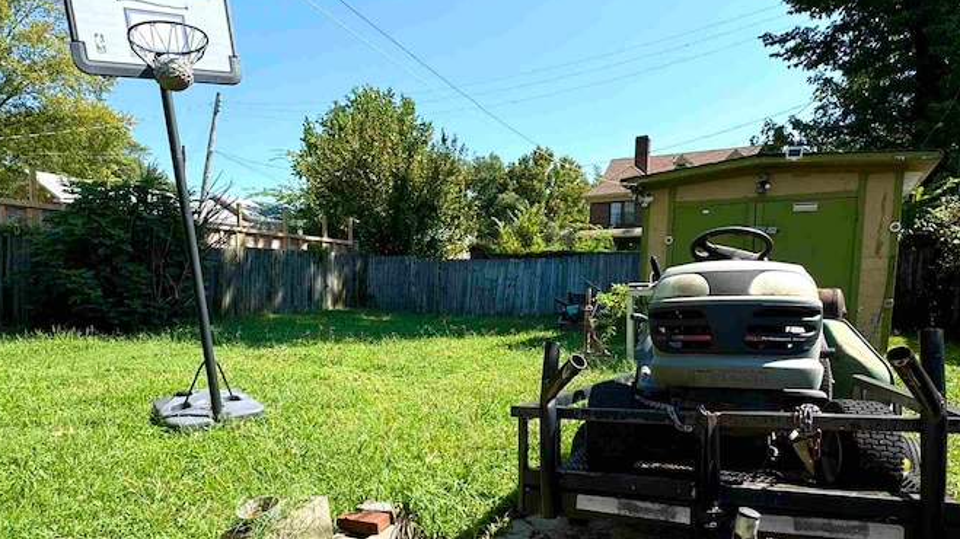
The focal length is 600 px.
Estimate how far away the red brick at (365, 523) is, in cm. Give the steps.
Edges: (336, 523), (392, 523)
True span ≈ 22.8 cm
Span in pixels = 392 - 336 = 56 px
Depth = focal length × true span / span in pixels = 600 × 22.8 / 56 = 244.3 cm
